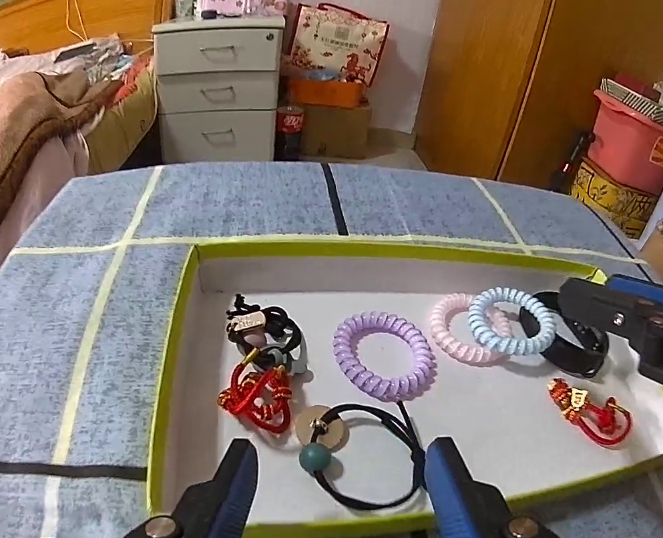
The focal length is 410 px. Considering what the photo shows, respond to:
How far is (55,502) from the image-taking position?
12.3 centimetres

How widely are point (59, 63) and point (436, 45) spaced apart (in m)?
1.414

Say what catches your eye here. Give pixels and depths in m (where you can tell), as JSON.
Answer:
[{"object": "red knotted cord bracelet", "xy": [257, 402]}, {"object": "teal bead", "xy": [315, 458], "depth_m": 0.151}, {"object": "shallow white tray", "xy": [185, 350], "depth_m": 0.184}, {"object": "black band", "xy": [579, 350]}, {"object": "purple coil tie", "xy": [383, 356]}]

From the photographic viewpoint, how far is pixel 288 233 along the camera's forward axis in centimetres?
29.1

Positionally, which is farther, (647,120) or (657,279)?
(647,120)

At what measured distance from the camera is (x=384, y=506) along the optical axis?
14.5cm

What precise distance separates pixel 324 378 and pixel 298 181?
0.681 ft

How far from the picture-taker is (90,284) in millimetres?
230

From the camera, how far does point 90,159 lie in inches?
31.17

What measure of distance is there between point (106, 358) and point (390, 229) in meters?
0.216

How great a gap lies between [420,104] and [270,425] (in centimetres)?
179.4

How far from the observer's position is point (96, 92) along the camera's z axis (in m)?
0.957

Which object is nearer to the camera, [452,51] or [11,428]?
[11,428]

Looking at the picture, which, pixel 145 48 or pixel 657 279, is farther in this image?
pixel 145 48

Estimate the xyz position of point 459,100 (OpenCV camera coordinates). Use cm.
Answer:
(43.3, -60.1, 129.9)

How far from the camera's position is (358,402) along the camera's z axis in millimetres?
186

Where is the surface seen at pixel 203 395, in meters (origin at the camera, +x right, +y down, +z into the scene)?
(-0.060, 0.057, 0.178)

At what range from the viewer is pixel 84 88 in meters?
0.972
